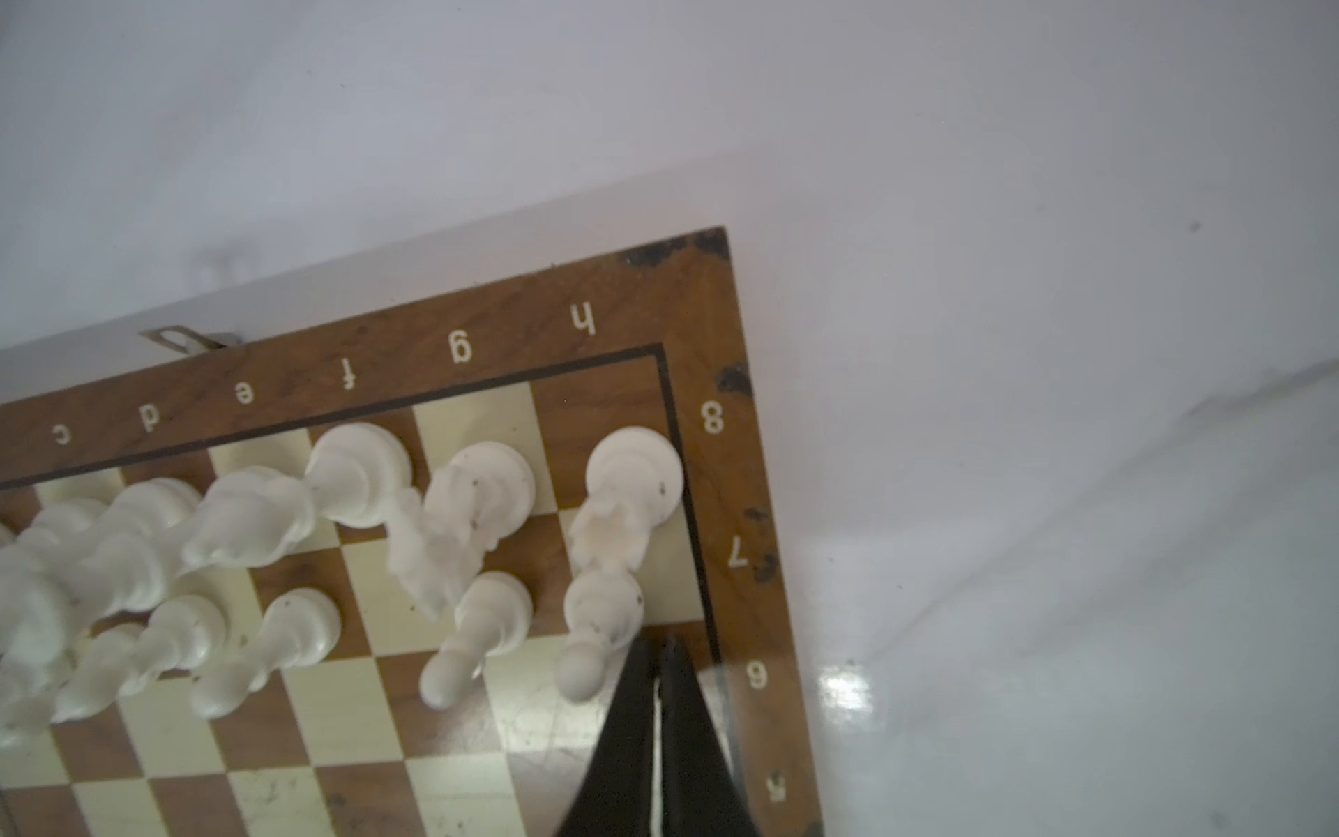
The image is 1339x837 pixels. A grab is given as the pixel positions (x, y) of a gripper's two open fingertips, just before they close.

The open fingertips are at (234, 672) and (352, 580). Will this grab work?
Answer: Yes

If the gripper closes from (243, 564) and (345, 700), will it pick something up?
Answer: No

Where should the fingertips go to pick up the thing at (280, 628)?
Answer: [[225, 638], [361, 635]]

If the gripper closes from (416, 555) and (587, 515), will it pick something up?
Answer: Yes

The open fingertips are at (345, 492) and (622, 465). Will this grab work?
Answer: No

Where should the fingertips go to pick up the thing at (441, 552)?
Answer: [[397, 380], [578, 605]]

